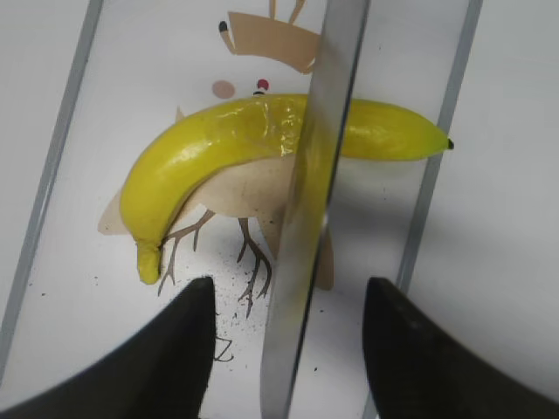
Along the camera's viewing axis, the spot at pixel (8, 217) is 25 cm out.
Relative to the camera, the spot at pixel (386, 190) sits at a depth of 25 cm.
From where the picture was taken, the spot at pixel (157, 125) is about 25 cm away.
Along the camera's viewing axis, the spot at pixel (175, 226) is 25 cm out.
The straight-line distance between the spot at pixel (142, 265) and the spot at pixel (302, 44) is 16 cm.
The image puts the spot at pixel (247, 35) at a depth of 25 cm.
